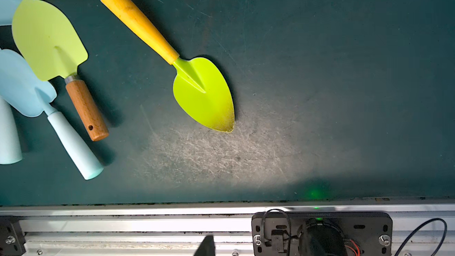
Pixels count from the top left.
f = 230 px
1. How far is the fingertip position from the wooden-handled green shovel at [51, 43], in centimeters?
~38.4 centimetres
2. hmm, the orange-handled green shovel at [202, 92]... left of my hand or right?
left
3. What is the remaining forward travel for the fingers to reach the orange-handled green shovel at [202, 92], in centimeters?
~23.3 centimetres
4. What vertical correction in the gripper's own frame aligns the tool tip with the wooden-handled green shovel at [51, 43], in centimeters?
up 3.4 centimetres
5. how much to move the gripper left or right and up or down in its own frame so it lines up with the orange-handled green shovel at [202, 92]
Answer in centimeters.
left 7.6 centimetres, then down 2.0 centimetres
